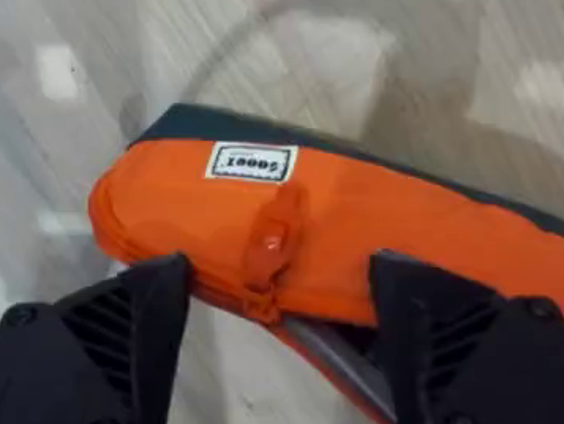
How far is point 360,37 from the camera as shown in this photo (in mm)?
261

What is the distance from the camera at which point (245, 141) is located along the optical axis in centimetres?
25.4

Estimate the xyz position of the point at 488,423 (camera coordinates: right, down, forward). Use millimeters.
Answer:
(39, 40, 109)

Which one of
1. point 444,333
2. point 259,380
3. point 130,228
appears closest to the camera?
point 444,333

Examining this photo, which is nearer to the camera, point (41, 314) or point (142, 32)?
point (41, 314)

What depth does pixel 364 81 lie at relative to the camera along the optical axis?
267 mm

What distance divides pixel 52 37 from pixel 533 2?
8.71 inches

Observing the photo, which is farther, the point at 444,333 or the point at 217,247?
the point at 217,247

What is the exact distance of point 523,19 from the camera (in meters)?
0.248

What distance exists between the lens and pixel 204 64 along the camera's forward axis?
0.909ft

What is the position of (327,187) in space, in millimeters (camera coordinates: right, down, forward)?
(19, -10, 239)

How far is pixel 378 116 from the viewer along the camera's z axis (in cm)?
27.1

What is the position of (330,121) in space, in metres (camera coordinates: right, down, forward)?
(0.023, -0.043, 0.276)

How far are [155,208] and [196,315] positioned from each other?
10.6cm

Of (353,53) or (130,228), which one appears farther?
(353,53)

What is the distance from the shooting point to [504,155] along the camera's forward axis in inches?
10.53

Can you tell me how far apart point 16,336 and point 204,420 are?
0.235 m

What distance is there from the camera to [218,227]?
23.1cm

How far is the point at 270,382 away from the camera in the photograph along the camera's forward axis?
331mm

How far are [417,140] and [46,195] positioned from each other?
0.651 ft

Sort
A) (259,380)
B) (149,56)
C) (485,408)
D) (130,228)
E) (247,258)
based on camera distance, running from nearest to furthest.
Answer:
(485,408)
(247,258)
(130,228)
(149,56)
(259,380)

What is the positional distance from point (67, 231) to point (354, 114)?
0.560 feet

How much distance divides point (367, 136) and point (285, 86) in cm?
4.6
